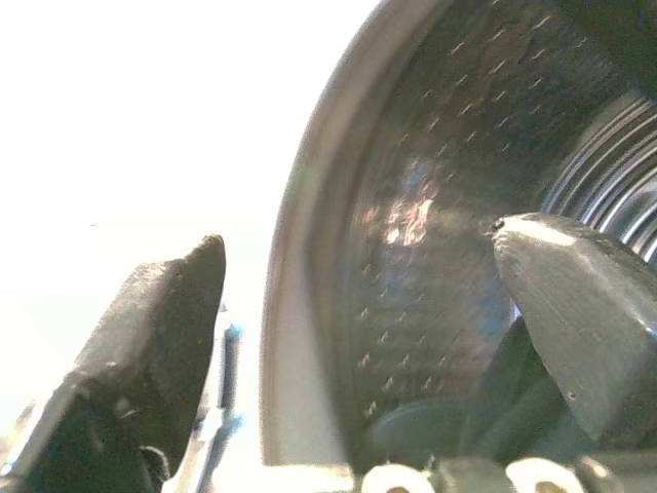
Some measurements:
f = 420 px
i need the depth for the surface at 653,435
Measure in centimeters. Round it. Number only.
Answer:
6
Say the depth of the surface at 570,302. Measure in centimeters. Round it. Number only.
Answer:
7
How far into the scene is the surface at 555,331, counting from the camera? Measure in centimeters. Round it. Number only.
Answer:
8
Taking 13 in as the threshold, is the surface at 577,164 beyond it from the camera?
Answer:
yes
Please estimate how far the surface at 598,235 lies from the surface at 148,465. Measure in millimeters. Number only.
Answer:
87
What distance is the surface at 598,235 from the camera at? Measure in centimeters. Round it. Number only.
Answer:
7
